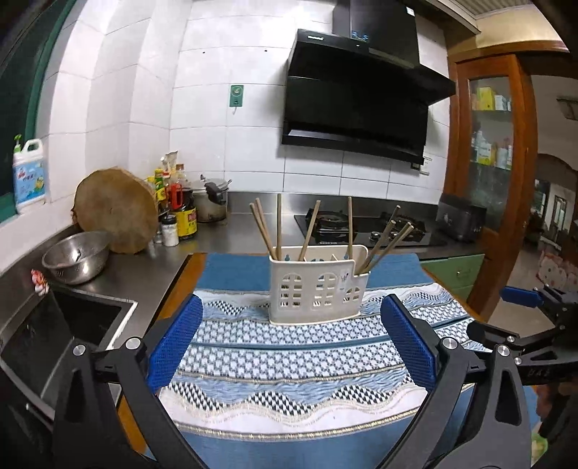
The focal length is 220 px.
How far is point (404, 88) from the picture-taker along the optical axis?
3.039 feet

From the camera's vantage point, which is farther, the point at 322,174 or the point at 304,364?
the point at 322,174

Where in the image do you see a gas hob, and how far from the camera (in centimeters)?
[365,227], 110.6 centimeters

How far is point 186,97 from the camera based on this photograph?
3.130 ft

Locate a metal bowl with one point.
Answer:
(78,256)

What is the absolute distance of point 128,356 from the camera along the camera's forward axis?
55 millimetres

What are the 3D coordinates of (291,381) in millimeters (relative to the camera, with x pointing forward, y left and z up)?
(291, 0, -230)

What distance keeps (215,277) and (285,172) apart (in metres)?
0.800

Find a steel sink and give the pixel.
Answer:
[83,318]

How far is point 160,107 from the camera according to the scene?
83.2cm

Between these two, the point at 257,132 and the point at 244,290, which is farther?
the point at 257,132

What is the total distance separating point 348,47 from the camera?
0.682 m

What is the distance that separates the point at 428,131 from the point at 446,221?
25.11 inches

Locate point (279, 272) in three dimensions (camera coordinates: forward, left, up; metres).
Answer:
(0.370, 0.020, -0.065)

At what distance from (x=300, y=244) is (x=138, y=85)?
94.1 cm

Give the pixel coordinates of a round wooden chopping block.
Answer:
[116, 209]

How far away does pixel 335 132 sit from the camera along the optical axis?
43.09 inches

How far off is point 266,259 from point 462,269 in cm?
106.4

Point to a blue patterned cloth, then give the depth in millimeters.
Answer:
(289,361), 332 millimeters

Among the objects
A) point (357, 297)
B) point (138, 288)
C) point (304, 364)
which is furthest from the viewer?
point (138, 288)

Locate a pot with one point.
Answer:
(211,202)

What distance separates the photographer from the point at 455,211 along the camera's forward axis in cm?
100.4

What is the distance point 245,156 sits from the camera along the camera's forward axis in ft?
3.703
